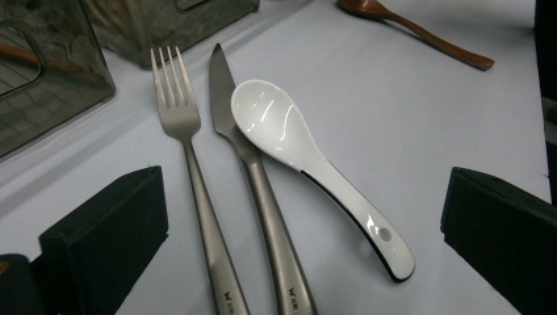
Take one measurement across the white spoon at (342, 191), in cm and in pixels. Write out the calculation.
Physical size: about 13.3 cm
Edge pixels: (237, 86), (414, 262)
Size in the image = sqrt((414 - 237)^2 + (262 - 86)^2) = 250 px
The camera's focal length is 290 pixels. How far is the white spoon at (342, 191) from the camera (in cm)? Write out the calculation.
Distance = focal length * physical size / size in the image = 290 * 13.3 / 250 = 15.4 cm
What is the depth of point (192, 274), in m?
0.123
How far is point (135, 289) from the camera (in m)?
0.117
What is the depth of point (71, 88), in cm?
16.3
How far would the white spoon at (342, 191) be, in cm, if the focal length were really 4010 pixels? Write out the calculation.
Distance = focal length * physical size / size in the image = 4010 * 13.3 / 250 = 213.3 cm
